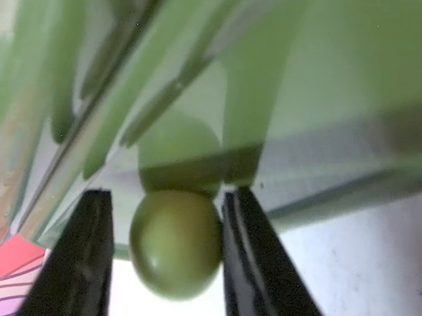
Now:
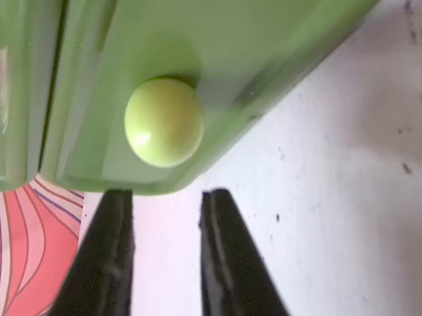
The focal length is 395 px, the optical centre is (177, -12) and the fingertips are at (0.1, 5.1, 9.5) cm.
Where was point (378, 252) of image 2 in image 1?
out of view
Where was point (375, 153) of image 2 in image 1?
[389, 301]
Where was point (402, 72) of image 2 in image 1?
out of view
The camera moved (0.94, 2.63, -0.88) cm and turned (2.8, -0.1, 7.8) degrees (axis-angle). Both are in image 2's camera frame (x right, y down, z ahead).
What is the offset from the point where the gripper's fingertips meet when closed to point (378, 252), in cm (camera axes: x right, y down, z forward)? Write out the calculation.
Same point in image 1: out of view, so can't triangulate
Estimated depth ≈ 8.9 cm
Right of the camera ≈ 4.6 cm
Down from the camera ≈ 5.6 cm
Offset = (right, down, depth) - fingertips = (4.6, 5.6, 8.9) - (0.1, 5.1, 9.5) = (4.5, 0.5, -0.6) cm
Between the fingers? maybe
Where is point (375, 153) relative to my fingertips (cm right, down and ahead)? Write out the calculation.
Same point in image 1: (389, 301)
Lens distortion: small
Without the rotation = (389, 301) rotated by (-2.8, 0.1, -7.8) degrees = (442, 300)
Parallax in y = 300 - 153 = 147 px
Pixels from centre = 300 - (-12) = 312 px
Depth = (focal length × move down - pixels from centre × move ahead) / parallax = (395 × 2.63 - 312 × (-0.88)) / 147 = (1038.85 - (-274.56)) / 147 = 1313.41 / 147 = 8.9 cm
Right of the camera ≈ 4.5 cm
Down from the camera ≈ 3.5 cm
Offset = (right, down, depth) - fingertips = (4.5, 3.5, 8.9) - (0.1, 5.1, 9.5) = (4.4, -1.6, -0.6) cm
Between the fingers? maybe
